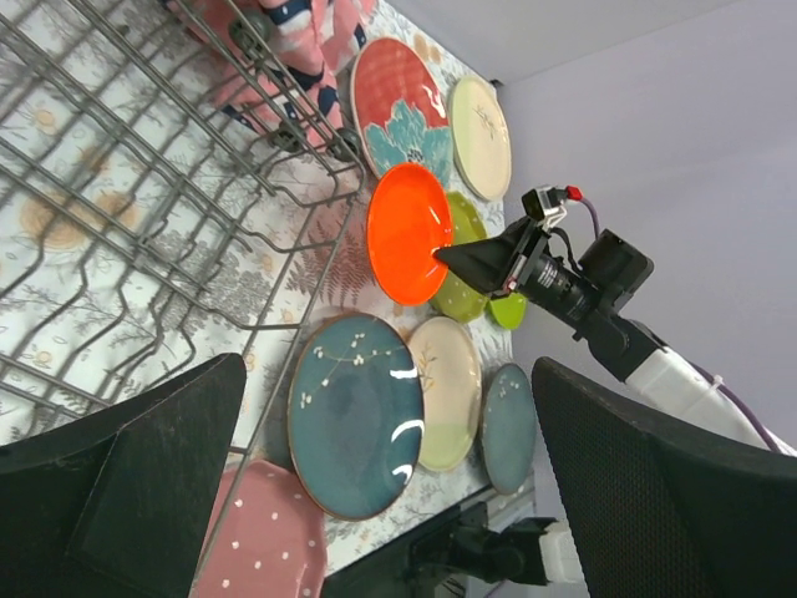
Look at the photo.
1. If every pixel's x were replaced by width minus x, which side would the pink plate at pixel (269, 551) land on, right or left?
Right.
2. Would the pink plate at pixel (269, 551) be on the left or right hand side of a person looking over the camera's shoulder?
Left.
